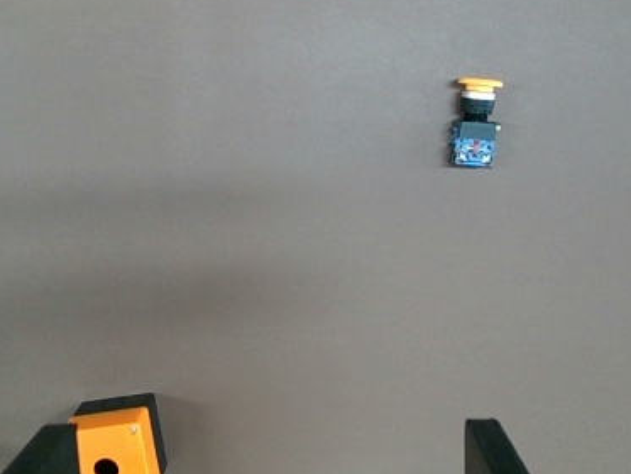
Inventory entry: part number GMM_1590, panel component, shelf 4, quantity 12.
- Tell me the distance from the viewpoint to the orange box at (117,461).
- 57 cm.
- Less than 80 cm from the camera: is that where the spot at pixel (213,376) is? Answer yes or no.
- Yes.
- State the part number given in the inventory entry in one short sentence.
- The part number is GMM_1590.
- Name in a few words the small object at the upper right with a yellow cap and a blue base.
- A push-button switch
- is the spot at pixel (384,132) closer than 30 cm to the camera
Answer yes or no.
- No.
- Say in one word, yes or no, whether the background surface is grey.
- Yes
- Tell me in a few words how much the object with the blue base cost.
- Can't tell from the photo.
